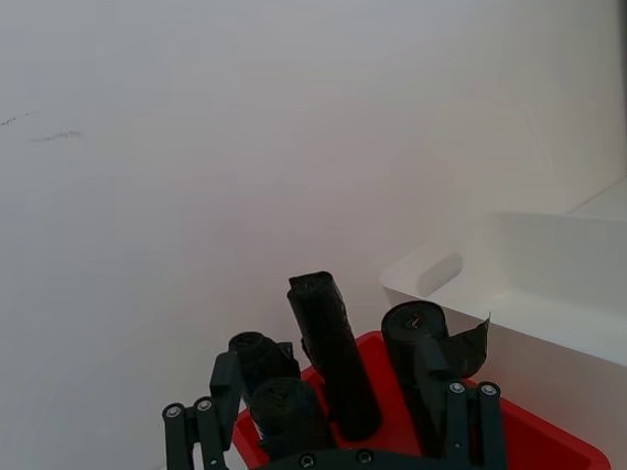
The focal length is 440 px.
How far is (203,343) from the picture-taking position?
1.516 ft

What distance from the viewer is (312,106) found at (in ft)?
1.581

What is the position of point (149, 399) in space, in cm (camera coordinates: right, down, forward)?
(-16.6, 16.6, 44.3)

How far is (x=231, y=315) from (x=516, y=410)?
0.284 meters

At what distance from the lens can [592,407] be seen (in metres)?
0.308

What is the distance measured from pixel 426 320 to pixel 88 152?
0.321 meters

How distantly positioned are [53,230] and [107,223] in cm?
4.4

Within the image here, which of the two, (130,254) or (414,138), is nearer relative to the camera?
(130,254)

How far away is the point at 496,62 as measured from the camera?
1.965 feet

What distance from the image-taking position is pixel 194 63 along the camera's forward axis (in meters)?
0.415

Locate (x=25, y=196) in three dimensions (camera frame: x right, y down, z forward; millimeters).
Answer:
(-247, -33, 367)

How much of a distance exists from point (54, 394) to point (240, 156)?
0.286 m

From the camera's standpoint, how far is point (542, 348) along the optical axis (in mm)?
313

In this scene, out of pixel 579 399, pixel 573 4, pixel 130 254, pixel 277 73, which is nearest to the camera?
pixel 579 399

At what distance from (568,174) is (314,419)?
0.653 m

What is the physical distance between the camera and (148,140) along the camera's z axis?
40.6 cm

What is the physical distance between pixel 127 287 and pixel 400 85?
390 mm

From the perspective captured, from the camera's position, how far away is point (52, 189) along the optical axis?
37.5 centimetres

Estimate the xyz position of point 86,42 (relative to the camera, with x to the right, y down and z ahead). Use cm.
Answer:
(-19.9, -16.9, 36.9)

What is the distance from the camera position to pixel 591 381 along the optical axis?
298 mm

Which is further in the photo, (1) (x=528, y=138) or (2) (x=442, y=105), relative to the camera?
(1) (x=528, y=138)

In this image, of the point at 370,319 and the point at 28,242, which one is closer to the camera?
the point at 28,242

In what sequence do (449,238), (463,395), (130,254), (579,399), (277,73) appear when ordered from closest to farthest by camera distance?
(463,395) → (579,399) → (130,254) → (277,73) → (449,238)
